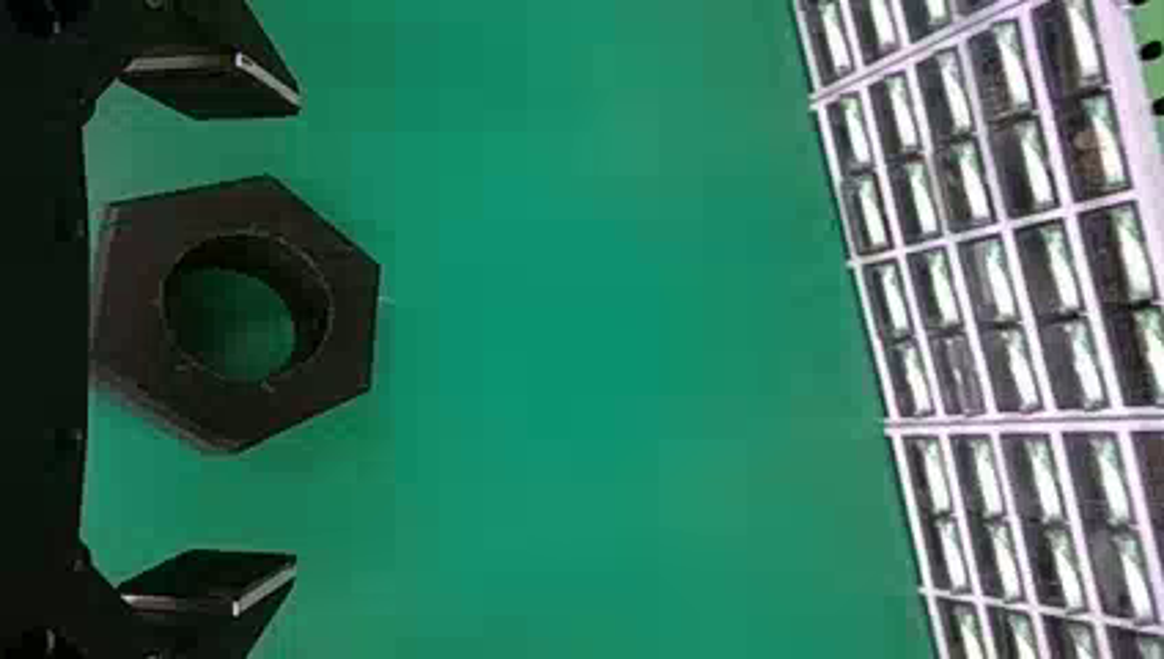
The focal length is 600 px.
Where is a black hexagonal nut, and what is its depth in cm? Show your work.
Pixel: (240, 226)
Edges: (236, 182), (236, 451)
Apparent size = 451 - 182 = 269 px
Real size: about 9.1 cm
Distance from the camera = focal length * real size / apparent size = 600 * 9.1 / 269 = 20.3 cm
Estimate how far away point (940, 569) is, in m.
0.565
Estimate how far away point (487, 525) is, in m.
0.297
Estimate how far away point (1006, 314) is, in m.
0.493
